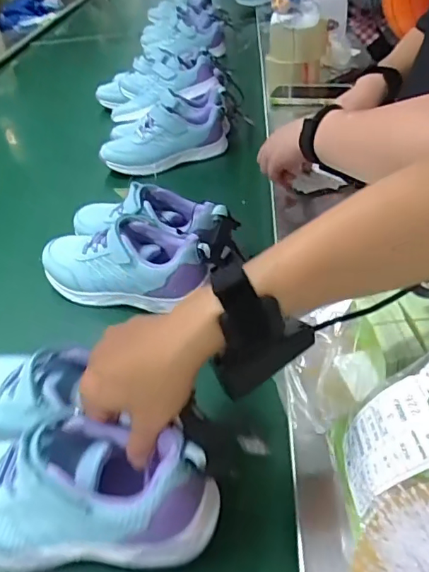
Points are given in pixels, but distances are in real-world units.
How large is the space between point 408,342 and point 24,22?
2444 mm

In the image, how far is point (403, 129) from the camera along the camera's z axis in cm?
45.8

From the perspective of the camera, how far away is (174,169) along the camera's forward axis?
86.4 centimetres

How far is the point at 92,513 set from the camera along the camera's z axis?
31.2cm

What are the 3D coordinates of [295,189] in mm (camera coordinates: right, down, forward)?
(111, -133, 697)

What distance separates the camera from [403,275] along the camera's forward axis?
0.983ft

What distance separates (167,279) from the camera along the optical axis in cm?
52.5

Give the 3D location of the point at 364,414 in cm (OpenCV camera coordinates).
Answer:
(9.0, 7.7, 30.4)

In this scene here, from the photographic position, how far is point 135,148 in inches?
33.07

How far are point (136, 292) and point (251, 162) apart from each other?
18.00 inches

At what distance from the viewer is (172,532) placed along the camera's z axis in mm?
321

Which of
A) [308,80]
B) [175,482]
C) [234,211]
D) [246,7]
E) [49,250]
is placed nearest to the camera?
[175,482]

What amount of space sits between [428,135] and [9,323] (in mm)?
514

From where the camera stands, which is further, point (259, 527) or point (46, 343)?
point (46, 343)

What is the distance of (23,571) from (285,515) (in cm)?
18.8

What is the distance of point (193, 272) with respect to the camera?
53.1cm

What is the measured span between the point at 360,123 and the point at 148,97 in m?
0.591

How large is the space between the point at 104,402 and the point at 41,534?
0.103m

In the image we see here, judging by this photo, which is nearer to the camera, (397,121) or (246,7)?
(397,121)

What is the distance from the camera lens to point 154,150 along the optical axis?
33.18 inches

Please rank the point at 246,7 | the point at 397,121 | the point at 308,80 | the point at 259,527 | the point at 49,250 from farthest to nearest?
the point at 246,7, the point at 308,80, the point at 49,250, the point at 397,121, the point at 259,527

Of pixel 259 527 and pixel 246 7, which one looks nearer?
pixel 259 527

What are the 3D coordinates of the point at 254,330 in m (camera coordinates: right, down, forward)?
(0.024, 0.026, 0.296)
